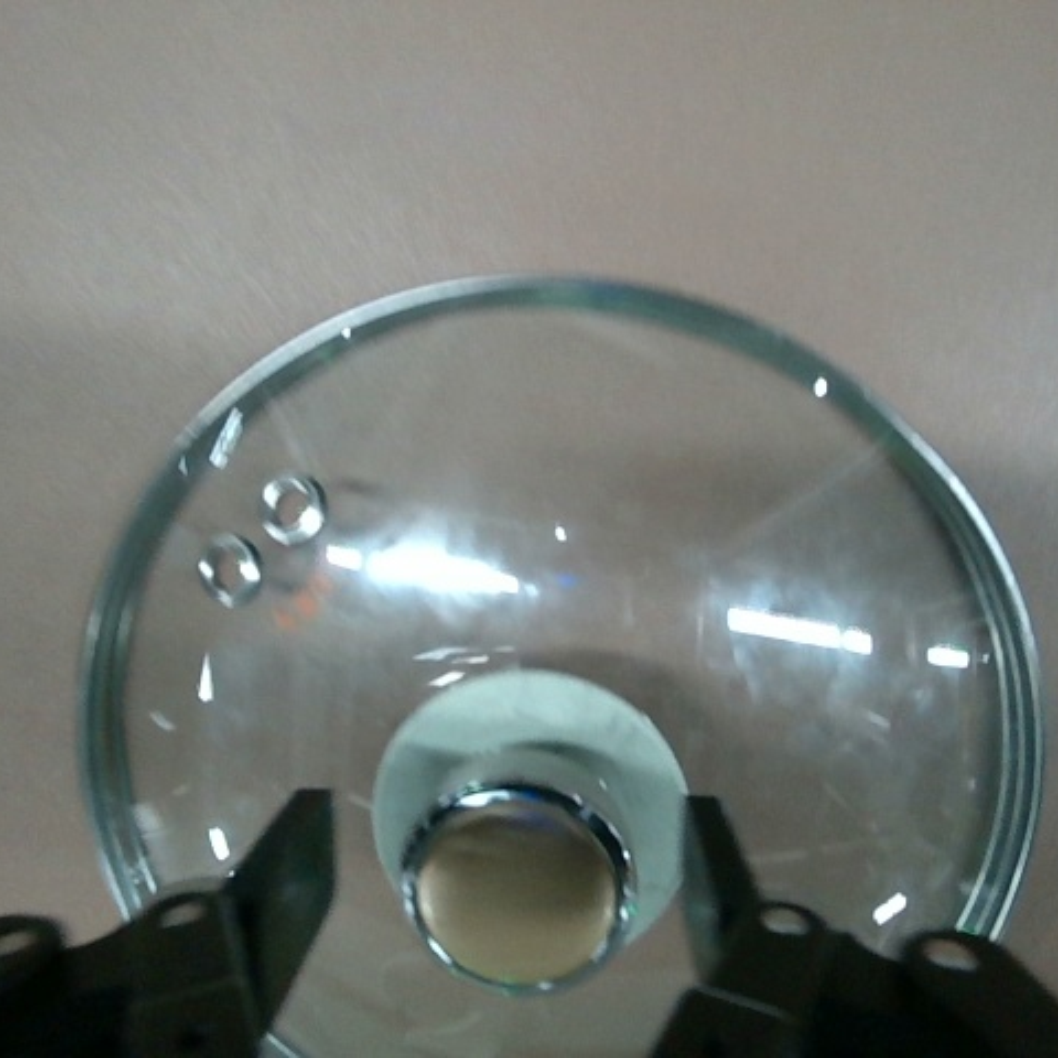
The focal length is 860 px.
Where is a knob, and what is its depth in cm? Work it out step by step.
Location: (514, 884)
Edge pixels: (429, 936), (605, 848)
Size in the image = sqrt((605 - 429)^2 + (936 - 848)^2) = 197 px
True size: about 3.6 cm
Depth = focal length * true size / size in the image = 860 * 3.6 / 197 = 15.7 cm
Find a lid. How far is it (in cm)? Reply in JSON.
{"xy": [576, 508], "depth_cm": 21.2}
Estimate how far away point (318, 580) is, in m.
0.22
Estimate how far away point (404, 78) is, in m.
0.20
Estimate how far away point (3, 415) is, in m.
0.21
